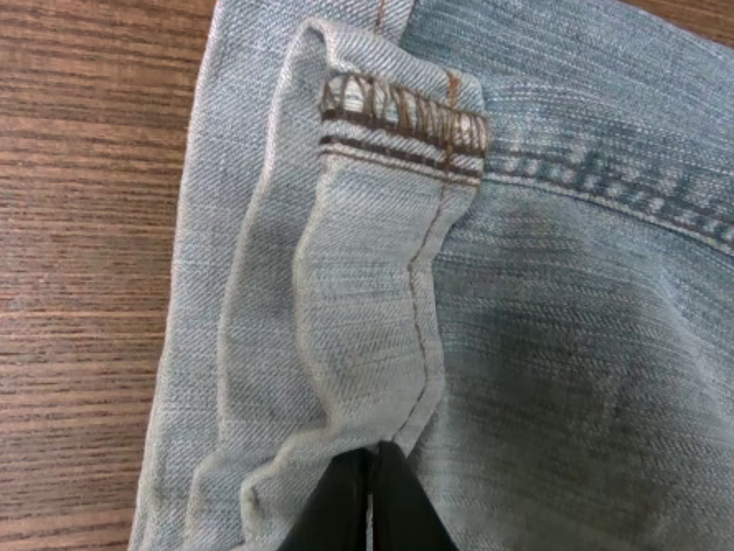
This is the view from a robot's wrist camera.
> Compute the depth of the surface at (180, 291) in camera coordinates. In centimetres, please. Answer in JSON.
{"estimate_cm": 10}
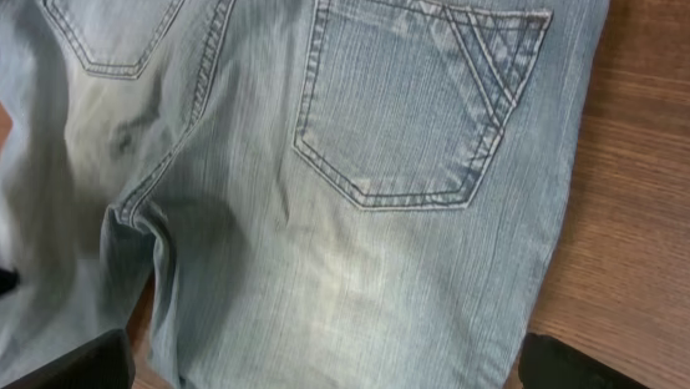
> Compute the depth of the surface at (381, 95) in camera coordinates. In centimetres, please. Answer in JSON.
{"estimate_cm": 25}
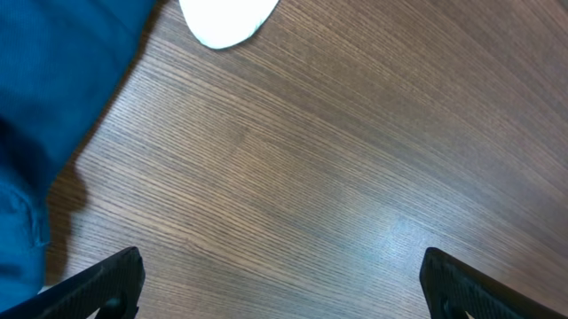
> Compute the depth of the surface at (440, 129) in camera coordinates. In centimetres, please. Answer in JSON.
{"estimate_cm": 28}
